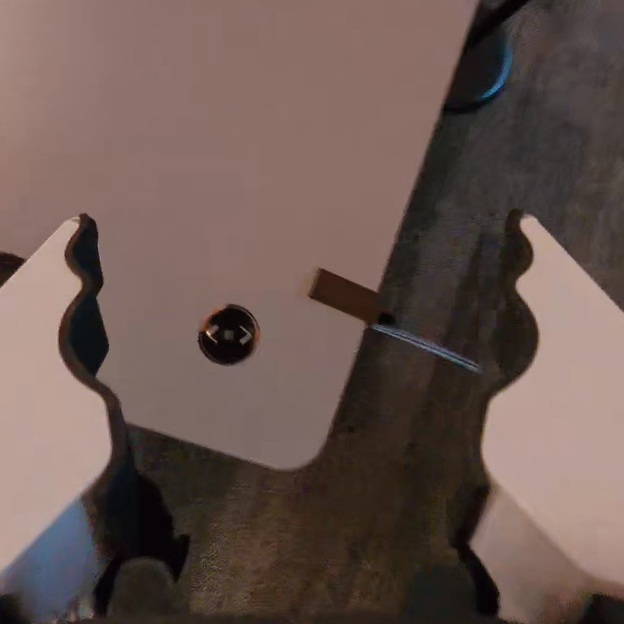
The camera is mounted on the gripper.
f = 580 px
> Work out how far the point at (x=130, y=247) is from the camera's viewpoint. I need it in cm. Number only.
31.6
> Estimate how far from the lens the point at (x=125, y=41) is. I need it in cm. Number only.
31.1
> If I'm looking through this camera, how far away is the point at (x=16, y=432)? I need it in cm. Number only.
7.5
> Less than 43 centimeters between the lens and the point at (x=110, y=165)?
yes
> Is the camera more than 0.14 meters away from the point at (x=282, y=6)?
yes
